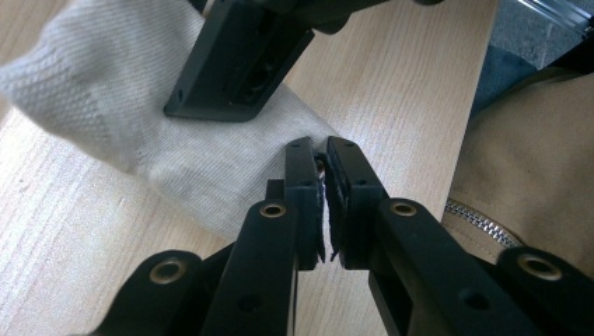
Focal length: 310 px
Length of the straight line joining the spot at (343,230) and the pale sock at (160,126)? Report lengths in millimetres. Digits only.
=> 65
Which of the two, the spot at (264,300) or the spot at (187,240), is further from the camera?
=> spot at (187,240)
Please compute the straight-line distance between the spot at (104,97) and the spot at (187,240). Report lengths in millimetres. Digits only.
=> 56
